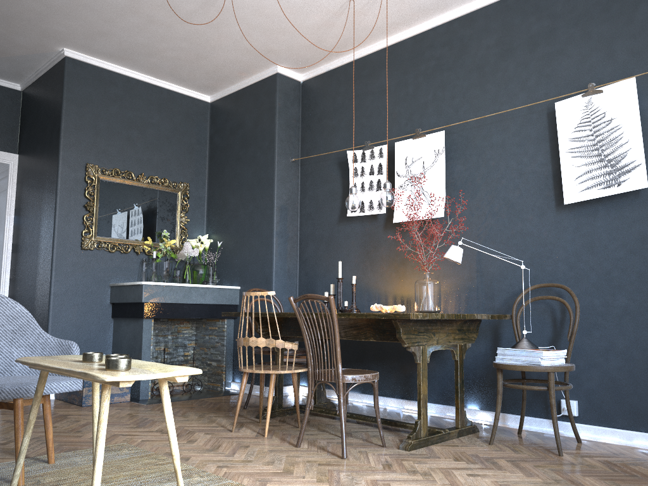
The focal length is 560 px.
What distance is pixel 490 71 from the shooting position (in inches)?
157

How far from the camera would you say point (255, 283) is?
517cm

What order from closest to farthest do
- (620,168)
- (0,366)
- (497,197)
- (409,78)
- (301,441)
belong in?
(0,366) < (301,441) < (620,168) < (497,197) < (409,78)

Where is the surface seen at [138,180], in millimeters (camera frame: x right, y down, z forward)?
(-1751, -678, 5290)

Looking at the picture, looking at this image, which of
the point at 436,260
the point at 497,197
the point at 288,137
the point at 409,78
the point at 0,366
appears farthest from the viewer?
the point at 288,137

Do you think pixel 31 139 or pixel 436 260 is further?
pixel 31 139

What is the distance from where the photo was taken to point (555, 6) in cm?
369

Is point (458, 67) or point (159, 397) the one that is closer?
point (458, 67)

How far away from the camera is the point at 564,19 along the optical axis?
364 centimetres

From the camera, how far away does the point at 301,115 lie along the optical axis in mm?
5382

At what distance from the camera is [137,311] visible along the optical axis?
4723 mm

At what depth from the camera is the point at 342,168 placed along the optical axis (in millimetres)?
4939

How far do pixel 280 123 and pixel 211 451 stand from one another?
319cm

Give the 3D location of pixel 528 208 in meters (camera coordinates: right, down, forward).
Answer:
(1.35, -0.29, 3.71)

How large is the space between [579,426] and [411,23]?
3151mm

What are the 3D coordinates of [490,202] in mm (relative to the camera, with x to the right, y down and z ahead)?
(1156, -342, 3904)

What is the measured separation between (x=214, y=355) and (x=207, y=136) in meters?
2.29

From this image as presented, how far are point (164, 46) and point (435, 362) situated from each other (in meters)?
3.46

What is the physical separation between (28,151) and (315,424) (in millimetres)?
3910

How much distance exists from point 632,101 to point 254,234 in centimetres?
323

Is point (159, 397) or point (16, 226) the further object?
point (16, 226)

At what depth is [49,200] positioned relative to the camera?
489cm

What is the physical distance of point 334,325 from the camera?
286 cm
